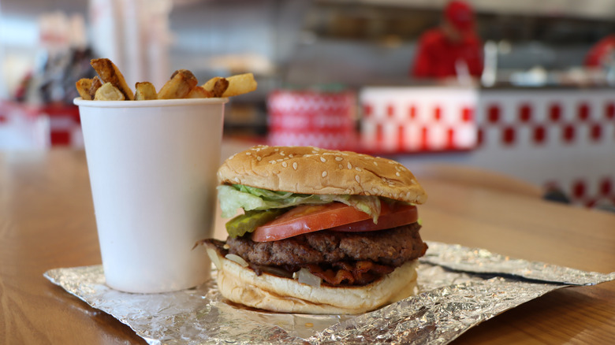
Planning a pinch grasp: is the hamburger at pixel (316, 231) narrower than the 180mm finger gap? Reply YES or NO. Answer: YES
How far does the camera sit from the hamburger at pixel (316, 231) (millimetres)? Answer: Roughly 480mm.
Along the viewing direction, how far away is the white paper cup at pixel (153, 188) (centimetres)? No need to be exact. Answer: Around 47cm.
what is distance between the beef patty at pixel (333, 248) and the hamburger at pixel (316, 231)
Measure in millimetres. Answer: 14mm or so.
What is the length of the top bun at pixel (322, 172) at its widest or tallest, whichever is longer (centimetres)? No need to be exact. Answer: It's about 11cm long.
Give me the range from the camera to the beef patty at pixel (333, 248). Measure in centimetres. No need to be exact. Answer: 47cm.
